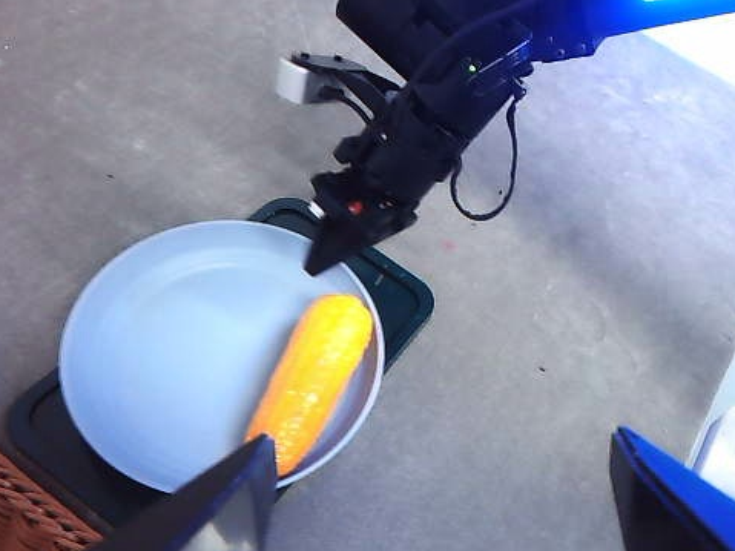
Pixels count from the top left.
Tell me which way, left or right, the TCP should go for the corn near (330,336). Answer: From the hand's current position, the corn near (330,336) is to the left.
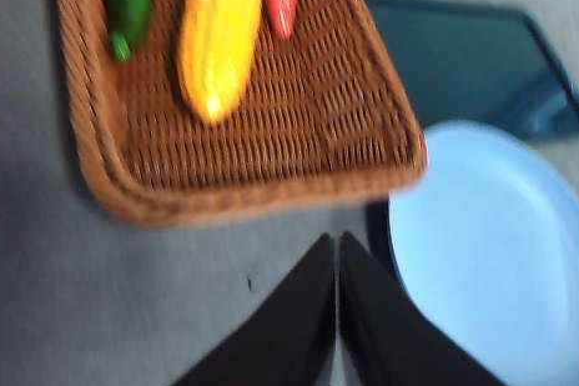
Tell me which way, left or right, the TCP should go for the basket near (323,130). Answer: From the hand's current position, the basket near (323,130) is to the left.
